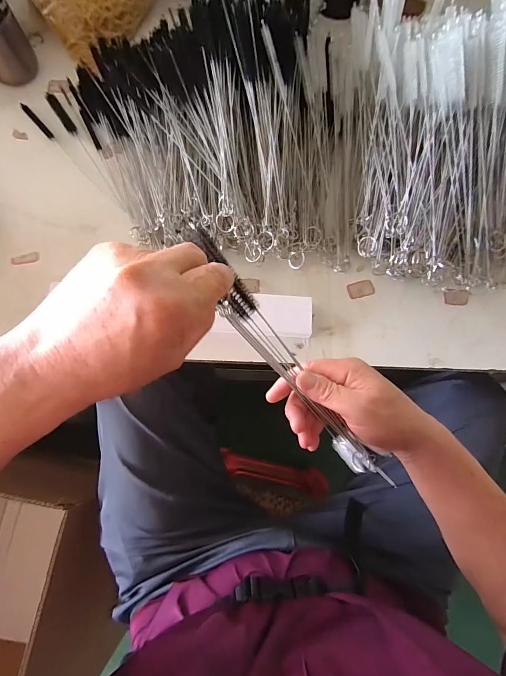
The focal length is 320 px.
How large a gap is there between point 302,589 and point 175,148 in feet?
1.81

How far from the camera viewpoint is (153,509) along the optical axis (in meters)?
0.39

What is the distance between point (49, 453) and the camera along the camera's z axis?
26.87 inches

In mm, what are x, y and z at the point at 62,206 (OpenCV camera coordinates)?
(-278, -187, 486)

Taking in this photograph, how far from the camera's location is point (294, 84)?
0.44 m

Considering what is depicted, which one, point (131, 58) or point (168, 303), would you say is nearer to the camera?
point (168, 303)

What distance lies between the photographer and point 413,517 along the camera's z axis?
0.42 metres

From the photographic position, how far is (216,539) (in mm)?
396

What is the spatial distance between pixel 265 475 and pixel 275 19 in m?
0.82

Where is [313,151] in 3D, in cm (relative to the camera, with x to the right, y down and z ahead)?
(8.2, -24.9, 45.8)

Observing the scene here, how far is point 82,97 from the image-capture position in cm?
51.2

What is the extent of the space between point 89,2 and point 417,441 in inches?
27.98

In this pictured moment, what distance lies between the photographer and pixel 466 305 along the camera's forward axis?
0.44 m

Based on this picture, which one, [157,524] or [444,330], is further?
[444,330]

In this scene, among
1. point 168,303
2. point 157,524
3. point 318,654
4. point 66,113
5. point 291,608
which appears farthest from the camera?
point 66,113

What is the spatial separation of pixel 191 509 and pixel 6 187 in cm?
52.2

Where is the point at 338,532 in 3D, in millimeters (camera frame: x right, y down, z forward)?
(108, 246, 384)

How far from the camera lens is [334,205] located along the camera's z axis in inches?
18.04

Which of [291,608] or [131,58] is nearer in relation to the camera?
[291,608]

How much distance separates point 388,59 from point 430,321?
0.34 m

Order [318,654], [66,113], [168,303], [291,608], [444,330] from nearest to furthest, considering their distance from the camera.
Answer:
[168,303] → [318,654] → [291,608] → [444,330] → [66,113]

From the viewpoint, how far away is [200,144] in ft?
1.47

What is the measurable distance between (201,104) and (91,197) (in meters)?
0.20
